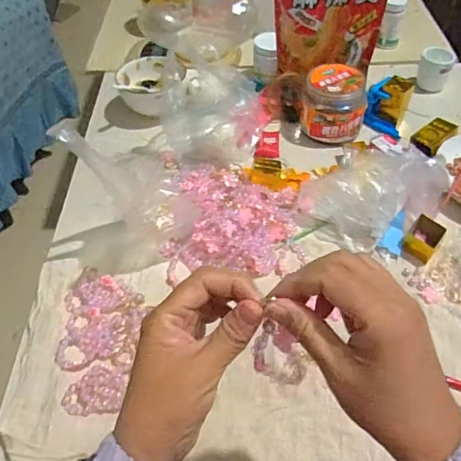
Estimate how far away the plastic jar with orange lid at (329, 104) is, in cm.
78.8
